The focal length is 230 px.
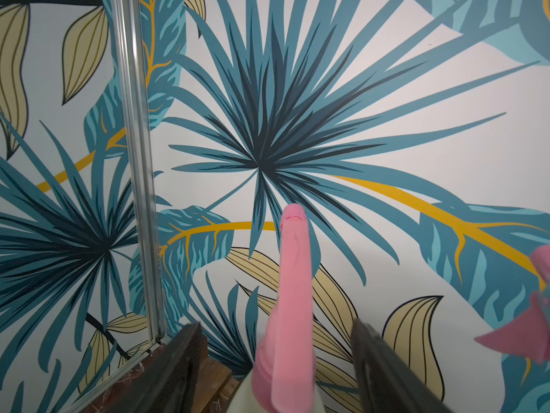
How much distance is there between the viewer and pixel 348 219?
1.103ft

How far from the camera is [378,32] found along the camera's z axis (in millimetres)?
272

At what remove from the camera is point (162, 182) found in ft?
1.708

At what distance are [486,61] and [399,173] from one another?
130 millimetres

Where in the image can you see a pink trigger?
(292,278)

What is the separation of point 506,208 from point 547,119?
0.086 m

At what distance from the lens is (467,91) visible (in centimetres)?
24.6

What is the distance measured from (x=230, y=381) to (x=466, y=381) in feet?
1.002

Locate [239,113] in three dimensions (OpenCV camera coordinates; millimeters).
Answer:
(-59, -146, 385)

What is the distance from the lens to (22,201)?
1.224 feet

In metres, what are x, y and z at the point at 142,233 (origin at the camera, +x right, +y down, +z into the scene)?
(-0.312, 0.058, 0.546)

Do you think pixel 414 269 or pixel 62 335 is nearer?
pixel 414 269

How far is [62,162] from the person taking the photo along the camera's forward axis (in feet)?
1.335

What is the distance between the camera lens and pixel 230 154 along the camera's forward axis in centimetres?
41.2

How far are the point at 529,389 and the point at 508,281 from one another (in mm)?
126

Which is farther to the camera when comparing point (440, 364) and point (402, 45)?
point (440, 364)

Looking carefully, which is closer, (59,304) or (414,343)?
(414,343)

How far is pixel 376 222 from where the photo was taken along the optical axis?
1.044 feet
